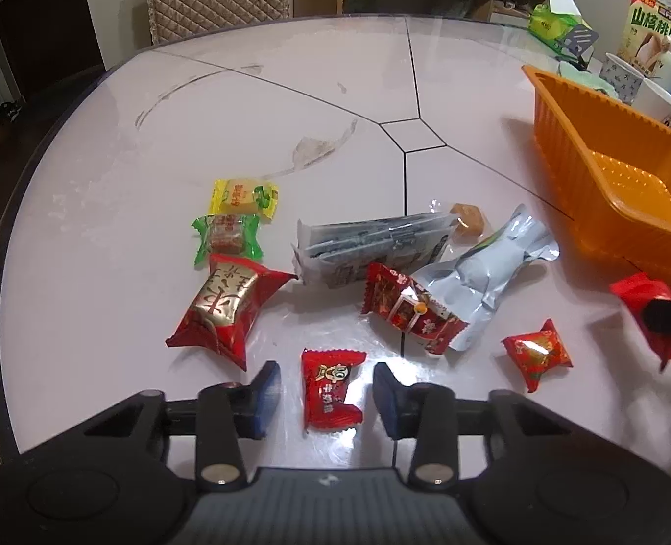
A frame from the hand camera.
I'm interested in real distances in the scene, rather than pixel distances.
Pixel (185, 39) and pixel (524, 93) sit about 0.487 m from each other.
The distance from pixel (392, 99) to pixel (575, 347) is 0.276 m.
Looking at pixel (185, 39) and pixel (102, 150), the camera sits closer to pixel (102, 150).
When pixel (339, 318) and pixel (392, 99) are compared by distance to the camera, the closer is pixel (339, 318).
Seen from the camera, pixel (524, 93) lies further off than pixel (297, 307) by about 0.187 m.
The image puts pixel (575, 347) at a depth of 0.191 m.
